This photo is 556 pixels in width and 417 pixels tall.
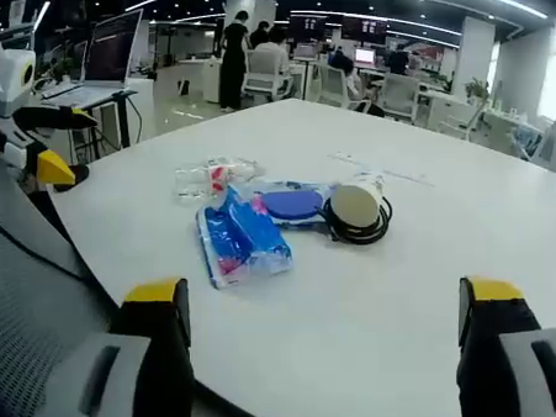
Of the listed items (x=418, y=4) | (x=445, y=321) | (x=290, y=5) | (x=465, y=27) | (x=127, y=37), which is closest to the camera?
(x=445, y=321)

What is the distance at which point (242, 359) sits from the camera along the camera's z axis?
21.8 centimetres

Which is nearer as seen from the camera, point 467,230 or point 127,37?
point 467,230

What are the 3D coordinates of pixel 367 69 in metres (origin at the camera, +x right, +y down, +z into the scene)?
(1.100, -1.742, 2.799)

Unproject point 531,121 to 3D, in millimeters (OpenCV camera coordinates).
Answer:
(4008, -1242, 2476)

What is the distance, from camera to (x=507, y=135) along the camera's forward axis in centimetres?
190.3

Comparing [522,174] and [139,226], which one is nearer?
[139,226]

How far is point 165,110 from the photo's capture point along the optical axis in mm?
3735

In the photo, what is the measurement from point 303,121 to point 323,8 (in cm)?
574.9

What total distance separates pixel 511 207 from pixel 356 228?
1.447 feet

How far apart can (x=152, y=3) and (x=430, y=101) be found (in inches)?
259.76

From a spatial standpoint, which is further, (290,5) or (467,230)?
(290,5)

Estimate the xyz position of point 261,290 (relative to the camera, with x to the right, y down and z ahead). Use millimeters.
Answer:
(-21, 95, 292)

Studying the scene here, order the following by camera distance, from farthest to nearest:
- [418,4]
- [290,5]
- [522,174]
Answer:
[290,5]
[418,4]
[522,174]

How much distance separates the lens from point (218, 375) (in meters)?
0.201

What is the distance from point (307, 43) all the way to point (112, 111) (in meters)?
2.804

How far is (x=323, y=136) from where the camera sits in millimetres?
774

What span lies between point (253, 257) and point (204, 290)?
0.241 feet

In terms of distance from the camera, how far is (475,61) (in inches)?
138.24

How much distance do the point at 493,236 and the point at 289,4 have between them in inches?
263.40

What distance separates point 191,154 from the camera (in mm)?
599

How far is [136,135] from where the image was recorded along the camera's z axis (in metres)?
1.848

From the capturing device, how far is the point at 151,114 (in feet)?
6.310
